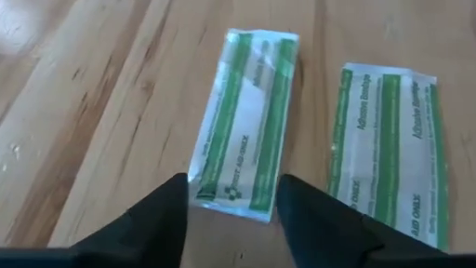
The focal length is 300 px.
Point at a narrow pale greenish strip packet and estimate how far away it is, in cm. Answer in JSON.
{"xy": [238, 151], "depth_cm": 9.8}
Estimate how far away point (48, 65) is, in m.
0.128
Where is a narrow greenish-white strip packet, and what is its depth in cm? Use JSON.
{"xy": [389, 180], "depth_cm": 9.0}
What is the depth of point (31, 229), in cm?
9.6
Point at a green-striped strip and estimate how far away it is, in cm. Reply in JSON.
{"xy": [215, 159], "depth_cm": 9.7}
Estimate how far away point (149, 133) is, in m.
0.107
